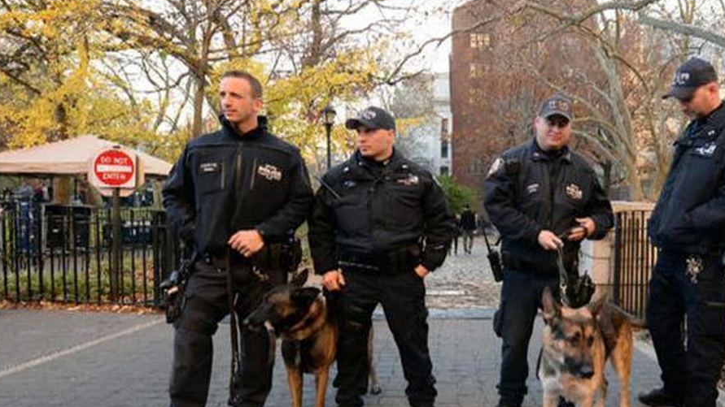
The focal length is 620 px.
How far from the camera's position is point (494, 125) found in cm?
3722

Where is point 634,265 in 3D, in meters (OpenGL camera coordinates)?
(3.37, -0.77, -7.59)

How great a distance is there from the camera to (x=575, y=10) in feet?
52.0

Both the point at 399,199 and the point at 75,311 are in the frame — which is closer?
the point at 399,199

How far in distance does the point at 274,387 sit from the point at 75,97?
10.2 meters

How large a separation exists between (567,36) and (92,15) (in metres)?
22.0

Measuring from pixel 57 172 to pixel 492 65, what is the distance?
2244 cm

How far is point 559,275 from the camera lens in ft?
13.6

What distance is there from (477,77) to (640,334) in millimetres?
31777

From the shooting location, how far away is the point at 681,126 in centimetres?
2234

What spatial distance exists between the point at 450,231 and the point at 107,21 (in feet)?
26.7

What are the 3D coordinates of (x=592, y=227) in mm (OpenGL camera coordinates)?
(1545, -163, -4114)

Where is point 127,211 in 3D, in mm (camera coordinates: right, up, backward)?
(-4842, -167, -12917)

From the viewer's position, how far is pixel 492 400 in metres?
4.78

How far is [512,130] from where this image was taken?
115 feet

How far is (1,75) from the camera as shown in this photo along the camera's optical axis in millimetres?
13812

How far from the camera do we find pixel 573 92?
29431 millimetres

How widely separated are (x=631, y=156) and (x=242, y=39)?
50.6ft

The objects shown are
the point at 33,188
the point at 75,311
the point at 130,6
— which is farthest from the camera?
the point at 33,188

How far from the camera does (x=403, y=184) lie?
163 inches

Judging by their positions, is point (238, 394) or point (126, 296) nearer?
point (238, 394)

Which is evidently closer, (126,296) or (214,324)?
(214,324)

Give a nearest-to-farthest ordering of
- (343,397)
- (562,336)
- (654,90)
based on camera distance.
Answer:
1. (562,336)
2. (343,397)
3. (654,90)
